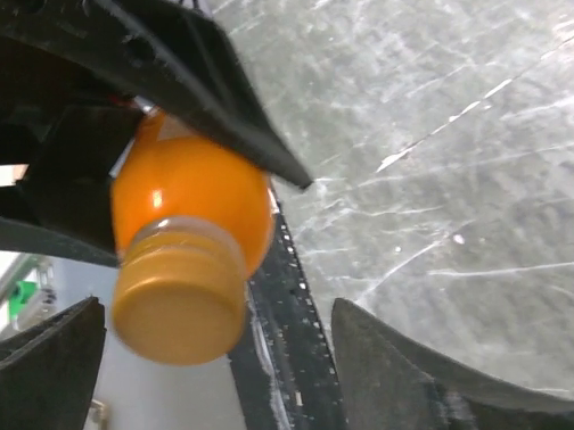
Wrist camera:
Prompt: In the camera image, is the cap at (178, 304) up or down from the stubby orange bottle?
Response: down

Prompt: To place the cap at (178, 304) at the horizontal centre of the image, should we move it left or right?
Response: right

